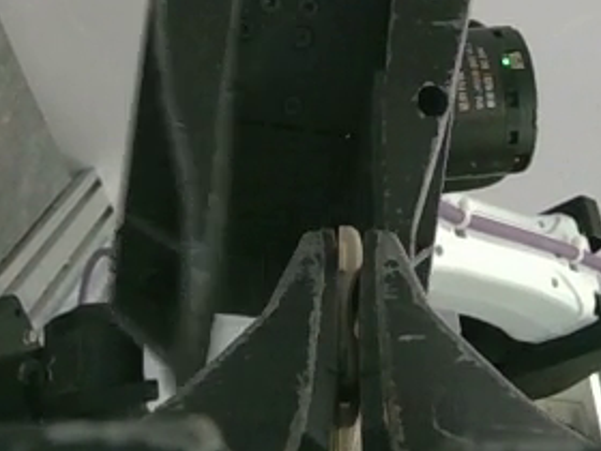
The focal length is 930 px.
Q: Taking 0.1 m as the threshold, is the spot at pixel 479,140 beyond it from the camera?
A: Yes
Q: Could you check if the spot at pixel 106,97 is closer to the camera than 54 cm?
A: No
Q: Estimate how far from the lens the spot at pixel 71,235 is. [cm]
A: Roughly 84.2 cm
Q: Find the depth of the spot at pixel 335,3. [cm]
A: Roughly 23.7 cm
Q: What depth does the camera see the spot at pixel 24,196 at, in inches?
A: Roughly 31.0 in
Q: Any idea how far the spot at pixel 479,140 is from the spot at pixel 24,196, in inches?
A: Roughly 21.5 in
